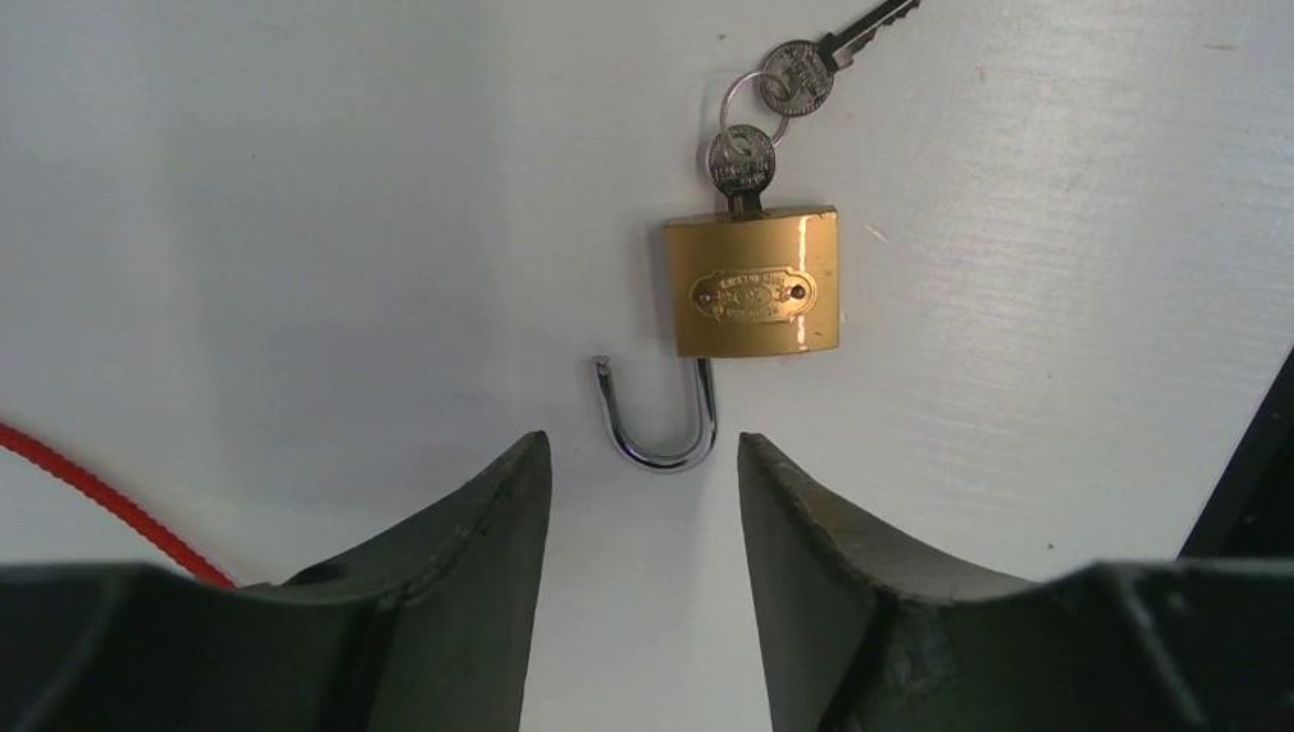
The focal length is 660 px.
Q1. Give me the width of the padlock at column 753, row 263, please.
A1. Somewhere near 3.6 cm.

Q2. Quick one: depth of the key at column 806, row 61?
A2. Roughly 13.3 cm.

Q3. Where along the depth axis is the padlock at column 753, row 263, counting from the camera?
A3. 14.0 cm.

